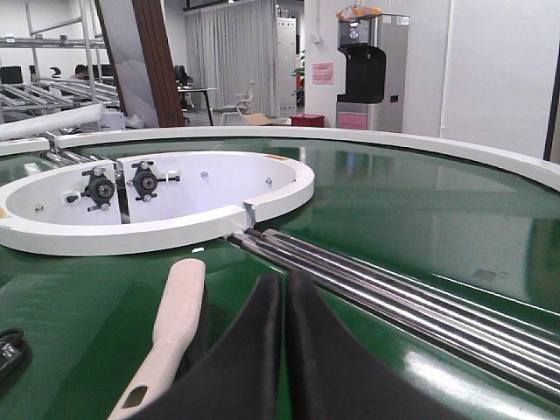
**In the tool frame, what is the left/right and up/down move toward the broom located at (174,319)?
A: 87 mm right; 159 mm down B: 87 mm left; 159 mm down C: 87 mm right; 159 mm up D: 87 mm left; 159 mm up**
B: 87 mm left; 159 mm down

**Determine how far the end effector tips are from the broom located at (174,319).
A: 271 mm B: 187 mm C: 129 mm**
A: 271 mm

